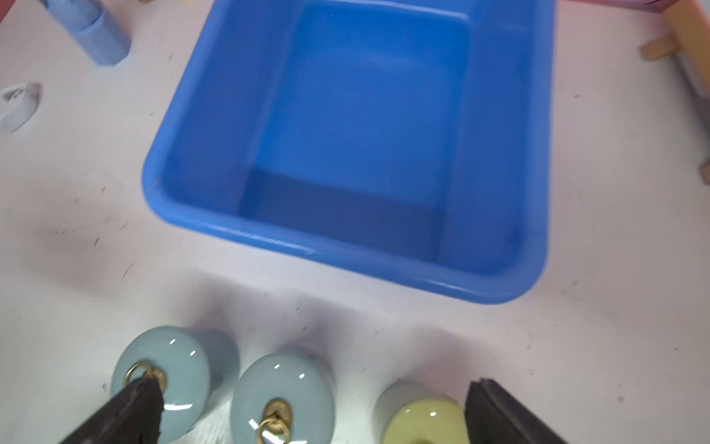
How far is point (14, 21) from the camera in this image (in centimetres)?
43.9

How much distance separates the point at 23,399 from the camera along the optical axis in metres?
0.301

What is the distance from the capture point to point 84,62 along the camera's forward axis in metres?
0.421

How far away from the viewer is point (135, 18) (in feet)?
1.457

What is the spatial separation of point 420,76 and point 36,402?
56.0 centimetres

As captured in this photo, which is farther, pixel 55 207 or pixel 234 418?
pixel 55 207

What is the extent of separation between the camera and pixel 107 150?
38.2cm

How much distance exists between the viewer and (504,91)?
321mm

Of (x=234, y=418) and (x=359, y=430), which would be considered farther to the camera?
(x=359, y=430)

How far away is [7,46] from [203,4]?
1.016 feet

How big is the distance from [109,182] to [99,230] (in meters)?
0.059

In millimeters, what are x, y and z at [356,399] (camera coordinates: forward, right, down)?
(316, -1, 161)

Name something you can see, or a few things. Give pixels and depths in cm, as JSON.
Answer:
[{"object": "blue-grey canister", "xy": [184, 365], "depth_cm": 23.4}]

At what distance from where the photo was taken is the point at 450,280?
0.226 meters

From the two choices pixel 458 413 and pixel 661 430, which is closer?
pixel 458 413

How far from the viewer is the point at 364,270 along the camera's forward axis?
23.0 cm

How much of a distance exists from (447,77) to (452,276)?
288 millimetres

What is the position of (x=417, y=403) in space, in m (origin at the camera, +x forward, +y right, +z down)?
(0.236, 0.043, 0.120)
